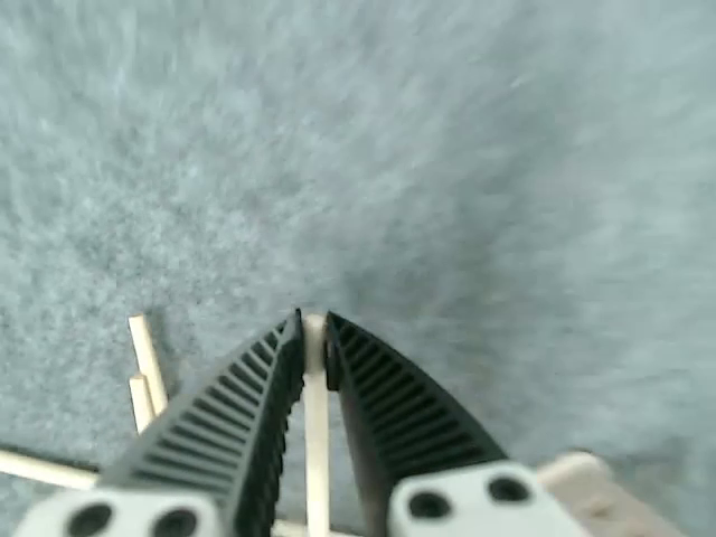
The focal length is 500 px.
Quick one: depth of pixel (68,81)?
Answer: Its depth is about 6 inches.
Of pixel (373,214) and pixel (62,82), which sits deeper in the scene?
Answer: Looks like pixel (373,214).
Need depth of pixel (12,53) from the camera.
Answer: Somewhere near 5 inches.
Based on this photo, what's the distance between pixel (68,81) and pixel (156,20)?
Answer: About 1 inch.
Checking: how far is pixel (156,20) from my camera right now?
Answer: Somewhere near 6 inches.
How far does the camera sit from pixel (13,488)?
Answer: Roughly 6 inches from the viewpoint.
